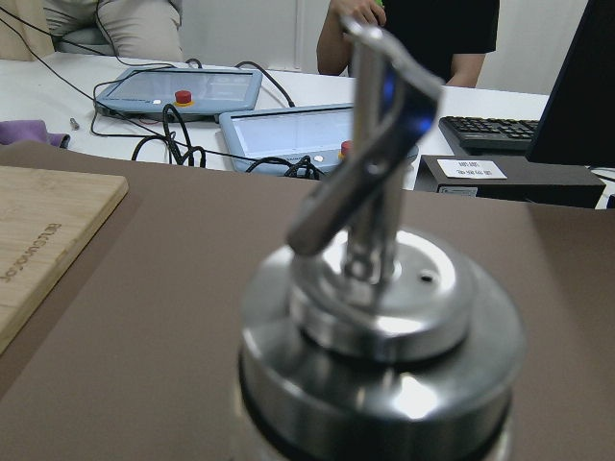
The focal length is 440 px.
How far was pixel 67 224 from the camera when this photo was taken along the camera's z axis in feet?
1.199

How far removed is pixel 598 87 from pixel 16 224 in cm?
54.4

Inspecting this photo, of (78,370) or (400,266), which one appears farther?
(78,370)

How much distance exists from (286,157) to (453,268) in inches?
21.33

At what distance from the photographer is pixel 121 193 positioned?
1.382 feet

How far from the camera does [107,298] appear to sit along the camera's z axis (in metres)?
0.325

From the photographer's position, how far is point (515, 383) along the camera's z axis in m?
0.285

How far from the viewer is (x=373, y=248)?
0.450 feet

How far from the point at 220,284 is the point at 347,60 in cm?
115.5

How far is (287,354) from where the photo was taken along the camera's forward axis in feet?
0.452

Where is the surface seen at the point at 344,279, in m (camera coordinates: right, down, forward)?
(0.012, 0.017, 0.144)

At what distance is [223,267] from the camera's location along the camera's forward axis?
1.175 ft

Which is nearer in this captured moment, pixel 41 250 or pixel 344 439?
pixel 344 439

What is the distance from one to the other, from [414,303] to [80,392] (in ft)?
0.734

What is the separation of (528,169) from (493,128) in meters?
0.233

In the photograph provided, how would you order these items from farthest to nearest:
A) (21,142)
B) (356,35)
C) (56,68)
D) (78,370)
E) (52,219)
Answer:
1. (56,68)
2. (21,142)
3. (52,219)
4. (78,370)
5. (356,35)

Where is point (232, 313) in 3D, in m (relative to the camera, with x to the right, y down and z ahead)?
(-0.055, 0.061, 0.319)

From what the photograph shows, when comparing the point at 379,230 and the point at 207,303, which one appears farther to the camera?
the point at 207,303

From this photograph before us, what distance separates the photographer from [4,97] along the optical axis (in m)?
0.885

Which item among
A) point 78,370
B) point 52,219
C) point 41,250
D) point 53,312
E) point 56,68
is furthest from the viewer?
point 56,68

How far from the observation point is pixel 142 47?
4.024 feet

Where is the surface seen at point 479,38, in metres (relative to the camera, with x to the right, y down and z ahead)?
(0.469, -0.521, 1.215)

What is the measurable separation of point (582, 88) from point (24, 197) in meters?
0.533
